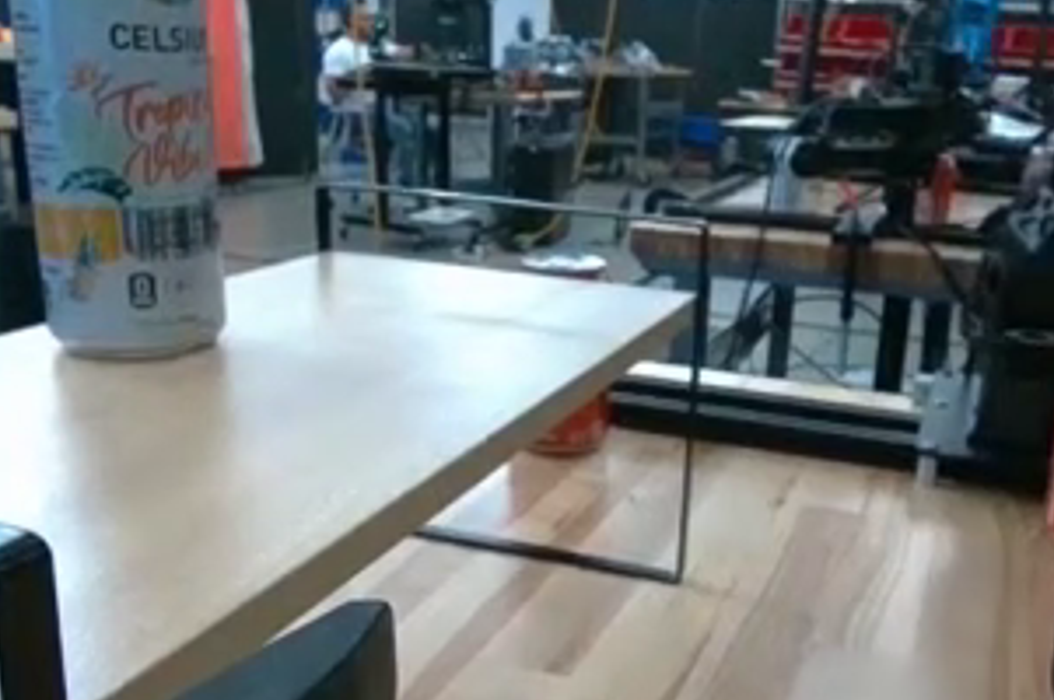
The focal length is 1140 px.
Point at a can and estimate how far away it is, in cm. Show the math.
Pixel: (120, 78)
Opposite edges: (18, 94), (210, 78)
Apparent size = √((210 - 18)² + (94 - 78)²) = 193 px
Actual size ≈ 5.5 cm
Distance = focal length × actual size / apparent size = 1140 × 5.5 / 193 = 32.5 cm
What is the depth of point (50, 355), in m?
0.375
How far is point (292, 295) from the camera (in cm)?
48.3
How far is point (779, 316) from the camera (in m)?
2.038
